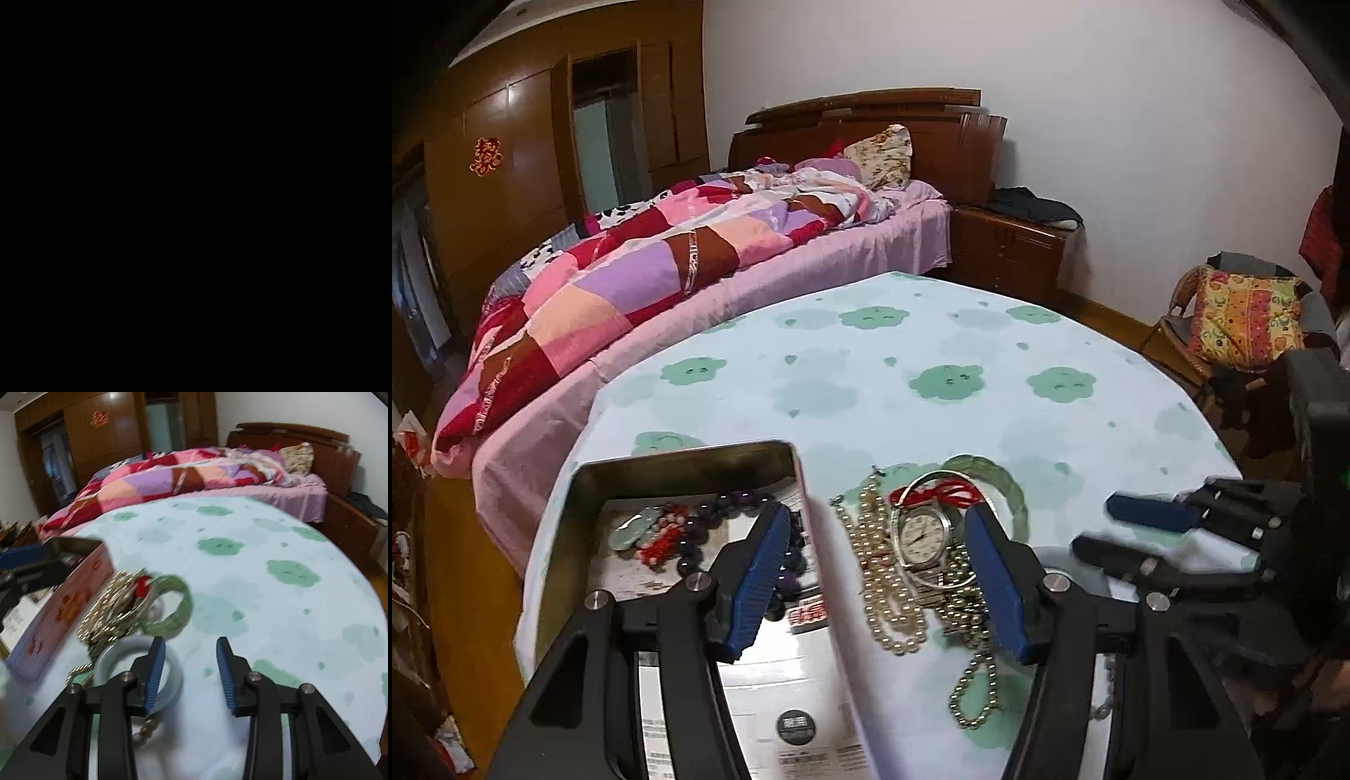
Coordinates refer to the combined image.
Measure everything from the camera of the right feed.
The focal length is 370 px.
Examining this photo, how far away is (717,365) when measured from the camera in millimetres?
319

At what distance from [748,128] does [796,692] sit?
132.05 inches

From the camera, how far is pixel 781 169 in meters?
1.67

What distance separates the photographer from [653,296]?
70.8 centimetres

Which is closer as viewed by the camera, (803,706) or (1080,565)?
(803,706)

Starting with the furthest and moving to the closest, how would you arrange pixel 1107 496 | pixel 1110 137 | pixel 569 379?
pixel 1110 137, pixel 569 379, pixel 1107 496

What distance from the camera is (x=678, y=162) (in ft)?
7.66

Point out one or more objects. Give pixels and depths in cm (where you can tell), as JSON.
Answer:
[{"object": "dark purple bead bracelet", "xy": [743, 500]}, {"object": "cushion", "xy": [1241, 317]}, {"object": "open metal tin", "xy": [570, 516], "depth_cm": 15.4}, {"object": "wristwatch", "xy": [922, 533], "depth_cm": 19.2}, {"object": "wooden nightstand", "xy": [1015, 253], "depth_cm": 135.5}, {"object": "green bangle", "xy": [997, 472]}]

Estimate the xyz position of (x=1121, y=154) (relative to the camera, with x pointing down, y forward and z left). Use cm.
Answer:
(-116.2, 105.5, -110.3)

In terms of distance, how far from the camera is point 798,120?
5.821 ft

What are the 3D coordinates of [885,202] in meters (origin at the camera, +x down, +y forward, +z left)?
(-0.815, 1.256, -0.041)

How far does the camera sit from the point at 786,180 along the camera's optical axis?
51.63 inches

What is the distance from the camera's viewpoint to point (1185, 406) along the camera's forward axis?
0.869 feet

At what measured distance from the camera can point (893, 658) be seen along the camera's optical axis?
0.502 feet

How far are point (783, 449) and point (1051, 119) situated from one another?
6.177 ft

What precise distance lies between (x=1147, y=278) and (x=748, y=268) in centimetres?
172.6

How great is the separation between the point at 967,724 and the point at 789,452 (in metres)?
0.17

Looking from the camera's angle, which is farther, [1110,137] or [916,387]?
[1110,137]
